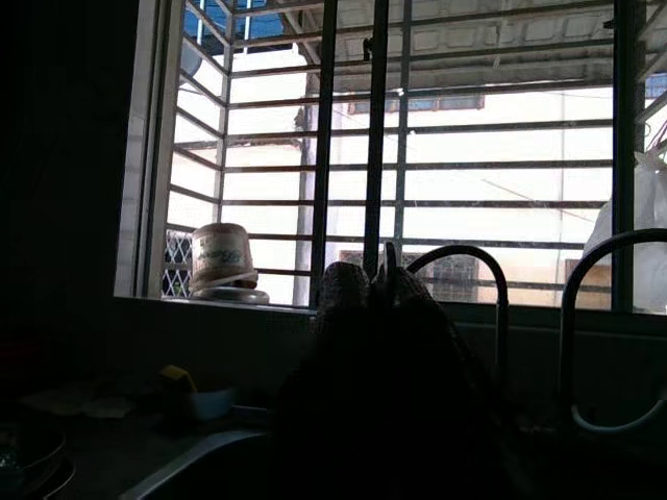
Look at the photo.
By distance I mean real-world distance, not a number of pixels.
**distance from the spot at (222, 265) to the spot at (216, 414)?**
Somewhere around 32.6 cm.

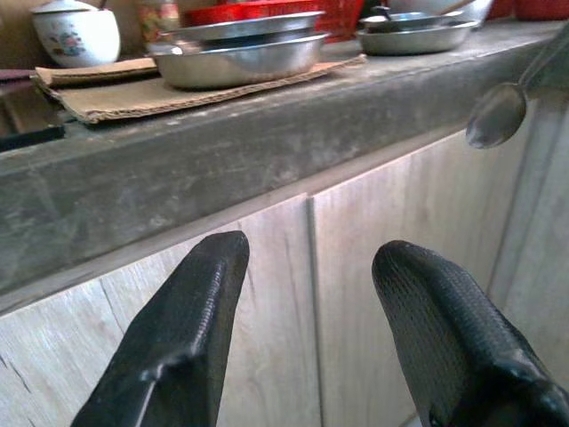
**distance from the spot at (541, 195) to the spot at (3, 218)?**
Somewhere around 78.6 cm.

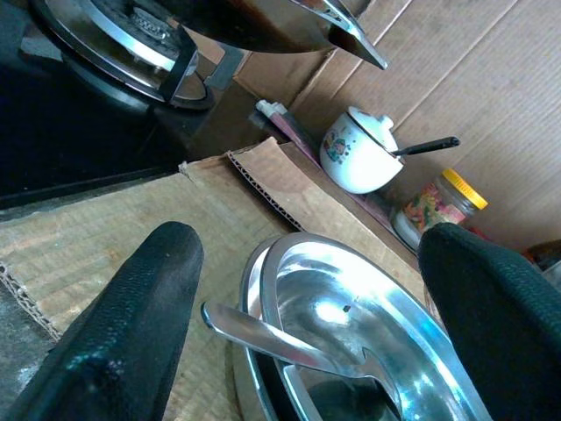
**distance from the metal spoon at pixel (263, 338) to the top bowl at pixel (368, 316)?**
Somewhere around 12.7 cm.

